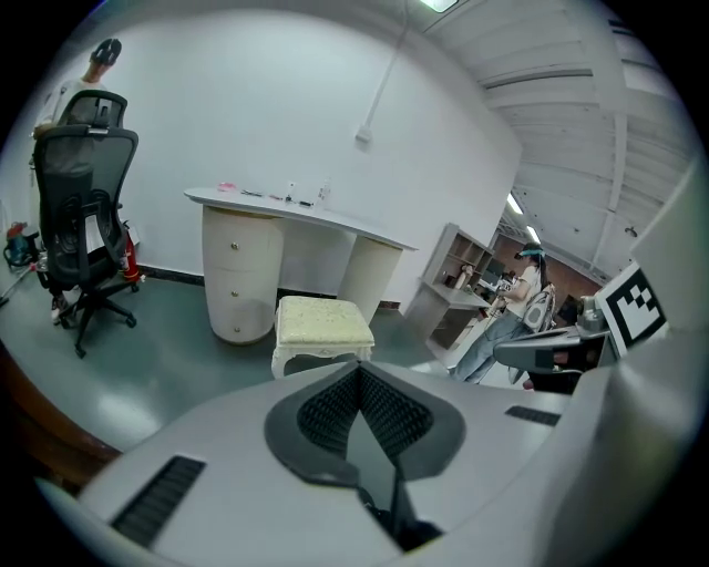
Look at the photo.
camera range to the stool at pixel (322, 325): 1.9 ft
camera range to the spot at (382, 150): 3.1 ft
camera range to the spot at (393, 288): 5.2 ft
camera range to the spot at (448, 161): 3.6 ft
camera range to the spot at (455, 214): 4.5 ft
camera range to the spot at (454, 354): 6.1 ft
the spot at (451, 206) camera range: 4.3 ft
